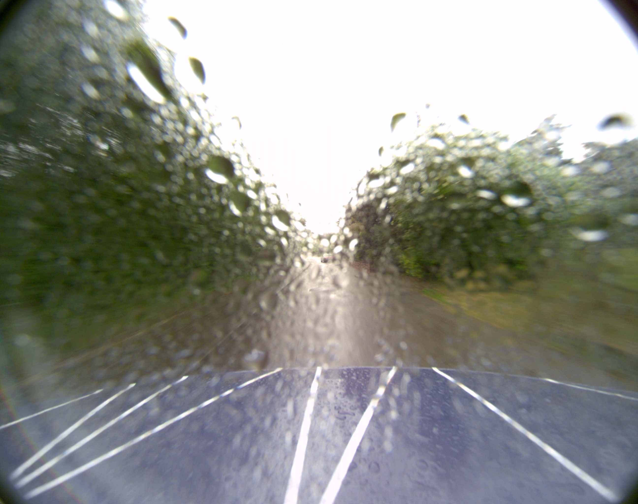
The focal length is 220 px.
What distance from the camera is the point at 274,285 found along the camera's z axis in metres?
11.4

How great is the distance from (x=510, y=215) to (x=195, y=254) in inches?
353

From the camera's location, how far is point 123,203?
574cm

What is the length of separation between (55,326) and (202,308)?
3.21m

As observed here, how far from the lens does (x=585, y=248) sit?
3871mm

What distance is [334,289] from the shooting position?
10.4 m

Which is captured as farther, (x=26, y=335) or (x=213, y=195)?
(x=213, y=195)

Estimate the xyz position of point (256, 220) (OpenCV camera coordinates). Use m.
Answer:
(-2.92, -1.55, 10.24)

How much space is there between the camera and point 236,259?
1001 centimetres

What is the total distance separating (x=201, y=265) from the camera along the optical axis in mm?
6391

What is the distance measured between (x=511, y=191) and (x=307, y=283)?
31.6 feet

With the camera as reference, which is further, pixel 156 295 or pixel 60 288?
pixel 156 295

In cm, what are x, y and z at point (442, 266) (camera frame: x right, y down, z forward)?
(428, 43, 782)

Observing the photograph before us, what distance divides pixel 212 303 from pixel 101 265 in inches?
129

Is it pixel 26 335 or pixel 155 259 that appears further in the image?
pixel 155 259

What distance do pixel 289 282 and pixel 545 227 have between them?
1024 centimetres

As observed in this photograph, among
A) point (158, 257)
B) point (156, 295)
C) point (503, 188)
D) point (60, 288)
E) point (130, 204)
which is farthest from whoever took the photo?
point (130, 204)

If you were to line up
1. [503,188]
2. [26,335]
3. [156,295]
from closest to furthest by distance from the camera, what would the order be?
[26,335] < [156,295] < [503,188]

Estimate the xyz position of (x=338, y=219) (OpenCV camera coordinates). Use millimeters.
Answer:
(3300, -6280, 39958)

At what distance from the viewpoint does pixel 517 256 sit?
6.61 metres

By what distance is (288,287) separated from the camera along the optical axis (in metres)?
11.1

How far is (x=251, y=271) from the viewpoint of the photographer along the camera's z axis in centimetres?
1246

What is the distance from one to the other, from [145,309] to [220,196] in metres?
3.07
